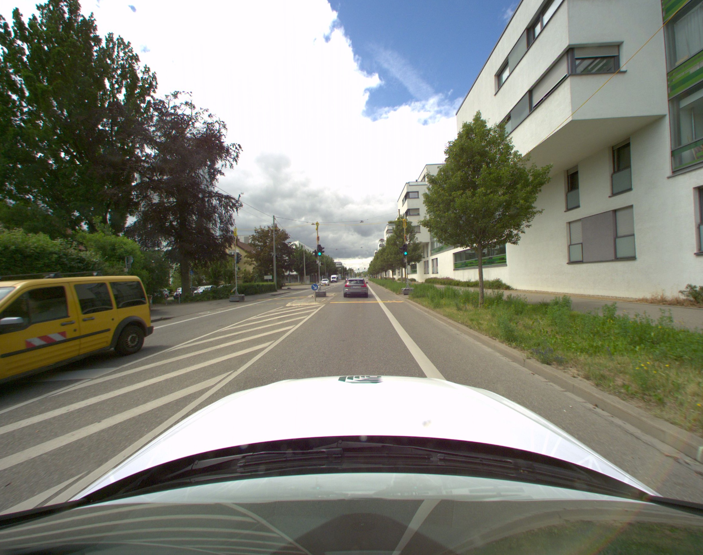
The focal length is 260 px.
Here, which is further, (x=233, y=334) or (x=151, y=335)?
(x=233, y=334)

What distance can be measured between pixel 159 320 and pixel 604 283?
702 inches

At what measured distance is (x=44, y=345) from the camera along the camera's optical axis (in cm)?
430

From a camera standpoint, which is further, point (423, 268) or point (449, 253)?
point (423, 268)

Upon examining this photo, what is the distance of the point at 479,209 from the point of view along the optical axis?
29.6 ft

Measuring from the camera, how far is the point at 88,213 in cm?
2481

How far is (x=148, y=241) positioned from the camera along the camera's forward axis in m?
23.5

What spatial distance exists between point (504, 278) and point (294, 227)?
17437mm

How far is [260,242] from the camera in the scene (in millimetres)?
42296

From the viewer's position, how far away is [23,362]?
404 centimetres

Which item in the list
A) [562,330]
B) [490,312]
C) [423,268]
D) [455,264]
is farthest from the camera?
[423,268]

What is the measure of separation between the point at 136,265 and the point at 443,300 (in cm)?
1611

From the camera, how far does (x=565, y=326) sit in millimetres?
5806

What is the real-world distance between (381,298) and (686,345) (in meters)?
14.6

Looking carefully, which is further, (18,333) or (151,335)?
(151,335)

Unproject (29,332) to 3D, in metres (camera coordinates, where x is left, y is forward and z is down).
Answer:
(5.14, 4.14, 0.88)

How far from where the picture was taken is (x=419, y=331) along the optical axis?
24.2 ft

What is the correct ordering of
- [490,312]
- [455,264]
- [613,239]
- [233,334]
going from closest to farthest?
[233,334], [490,312], [613,239], [455,264]

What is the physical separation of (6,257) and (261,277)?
32632mm

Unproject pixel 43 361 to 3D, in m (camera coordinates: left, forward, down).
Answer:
(5.08, 4.27, 1.37)

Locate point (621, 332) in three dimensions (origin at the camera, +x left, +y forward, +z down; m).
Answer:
(-4.81, 4.77, 1.02)

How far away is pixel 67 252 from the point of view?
1049 centimetres

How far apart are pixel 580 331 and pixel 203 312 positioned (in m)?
16.7
